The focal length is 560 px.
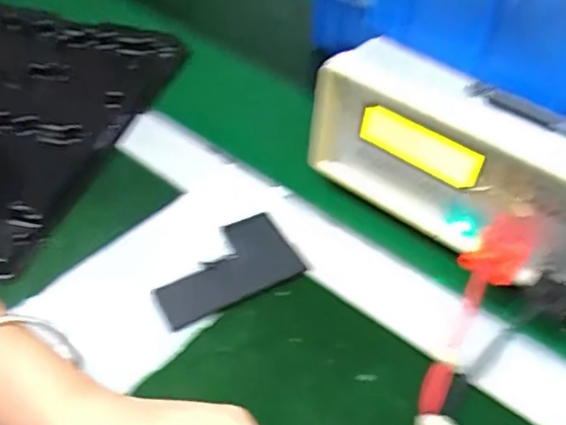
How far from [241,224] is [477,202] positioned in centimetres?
16.0

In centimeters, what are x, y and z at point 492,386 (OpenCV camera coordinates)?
(11.8, 9.8, 31.3)

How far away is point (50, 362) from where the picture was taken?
257 mm

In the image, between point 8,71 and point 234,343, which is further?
point 8,71

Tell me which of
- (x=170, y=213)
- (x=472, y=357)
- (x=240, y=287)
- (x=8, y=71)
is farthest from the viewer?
(x=8, y=71)

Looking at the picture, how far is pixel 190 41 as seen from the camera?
1.964 ft

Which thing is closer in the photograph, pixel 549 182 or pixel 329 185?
pixel 549 182

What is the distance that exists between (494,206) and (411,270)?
75 mm

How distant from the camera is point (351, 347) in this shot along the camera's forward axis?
0.338 meters

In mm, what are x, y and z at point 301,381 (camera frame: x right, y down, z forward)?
(10, 95, 317)

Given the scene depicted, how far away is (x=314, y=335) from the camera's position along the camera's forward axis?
1.105 feet

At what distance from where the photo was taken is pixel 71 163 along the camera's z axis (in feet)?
1.470

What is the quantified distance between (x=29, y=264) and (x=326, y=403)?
20.1 centimetres

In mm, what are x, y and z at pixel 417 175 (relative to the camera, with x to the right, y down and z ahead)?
(92, -25, 380)

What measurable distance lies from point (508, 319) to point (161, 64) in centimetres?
43.6

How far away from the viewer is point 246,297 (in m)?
0.355

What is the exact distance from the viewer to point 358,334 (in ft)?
1.132

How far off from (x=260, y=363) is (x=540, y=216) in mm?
188

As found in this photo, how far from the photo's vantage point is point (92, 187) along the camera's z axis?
1.414 ft

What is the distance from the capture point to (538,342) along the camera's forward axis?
316mm

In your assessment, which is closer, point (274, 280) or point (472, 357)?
point (472, 357)

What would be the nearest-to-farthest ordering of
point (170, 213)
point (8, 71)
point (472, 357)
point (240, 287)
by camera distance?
point (472, 357) < point (240, 287) < point (170, 213) < point (8, 71)

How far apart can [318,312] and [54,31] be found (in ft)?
1.285
